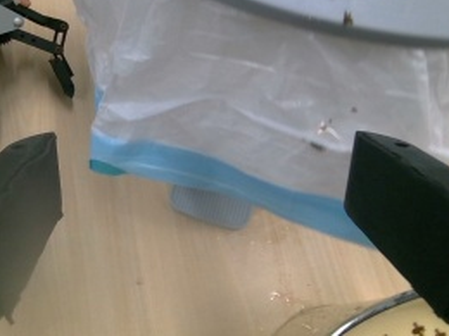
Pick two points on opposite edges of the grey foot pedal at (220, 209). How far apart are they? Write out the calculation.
Actual size ≈ 6.5 cm
Edge pixels: (170, 197), (249, 217)
Apparent size = √((249 − 170)² + (217 − 197)²) = 81 px
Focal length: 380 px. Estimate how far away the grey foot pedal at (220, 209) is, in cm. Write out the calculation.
Depth = focal length × actual size / apparent size = 380 × 6.5 / 81 = 30.5 cm
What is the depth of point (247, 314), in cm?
29.4
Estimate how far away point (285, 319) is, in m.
0.29
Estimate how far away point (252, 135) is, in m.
0.15
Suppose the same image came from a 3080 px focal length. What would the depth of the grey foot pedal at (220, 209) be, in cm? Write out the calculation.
Depth = focal length × actual size / apparent size = 3080 × 6.5 / 81 = 247.2 cm
